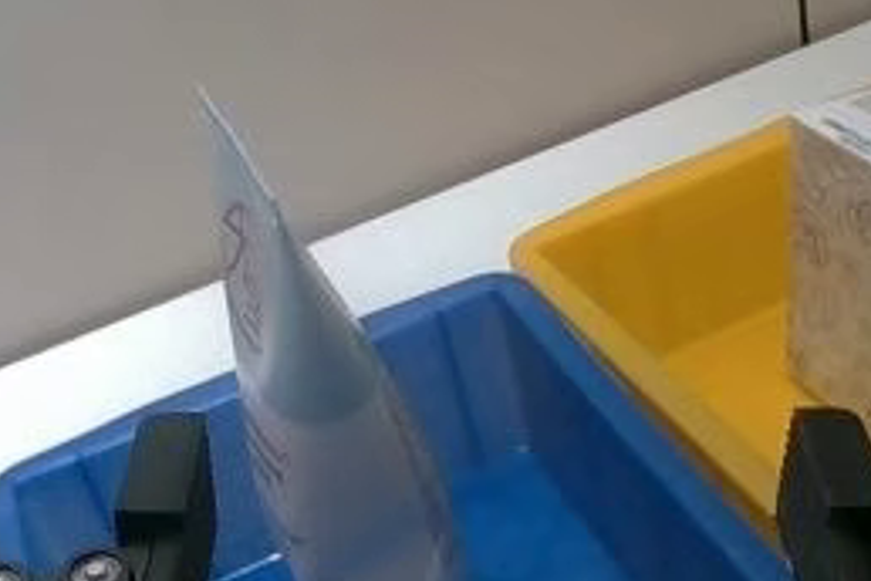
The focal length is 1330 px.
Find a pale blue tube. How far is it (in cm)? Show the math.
Position in the image: (325, 464)
Endpoints: (245, 422), (383, 367)
Span in pixels = √((383 − 245)² + (422 − 367)²) = 149 px
Actual span ≈ 3.8 cm
Depth = focal length × actual span ÷ span in pixels = 1330 × 3.8 ÷ 149 = 33.9 cm
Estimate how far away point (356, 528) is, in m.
0.34
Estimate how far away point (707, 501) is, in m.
0.33
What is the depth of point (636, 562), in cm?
38.3
